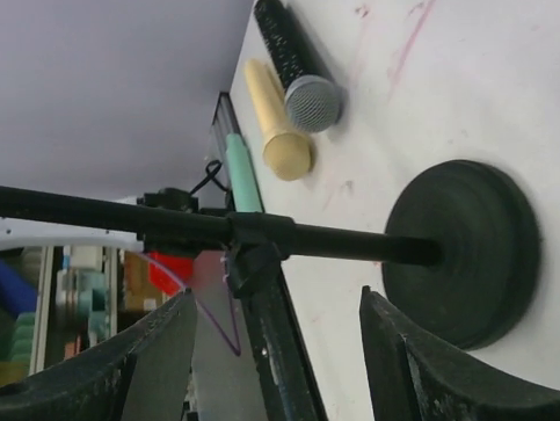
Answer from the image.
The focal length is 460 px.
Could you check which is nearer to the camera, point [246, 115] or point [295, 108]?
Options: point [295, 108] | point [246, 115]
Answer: point [295, 108]
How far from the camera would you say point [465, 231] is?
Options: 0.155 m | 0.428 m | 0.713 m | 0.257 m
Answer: 0.257 m
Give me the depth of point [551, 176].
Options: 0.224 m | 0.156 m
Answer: 0.224 m
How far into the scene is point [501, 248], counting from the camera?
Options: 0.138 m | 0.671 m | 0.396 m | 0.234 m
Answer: 0.234 m
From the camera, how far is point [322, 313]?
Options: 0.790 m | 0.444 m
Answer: 0.444 m
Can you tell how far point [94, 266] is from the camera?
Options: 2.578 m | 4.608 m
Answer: 2.578 m
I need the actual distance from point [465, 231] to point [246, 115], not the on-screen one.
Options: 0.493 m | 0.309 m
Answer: 0.493 m
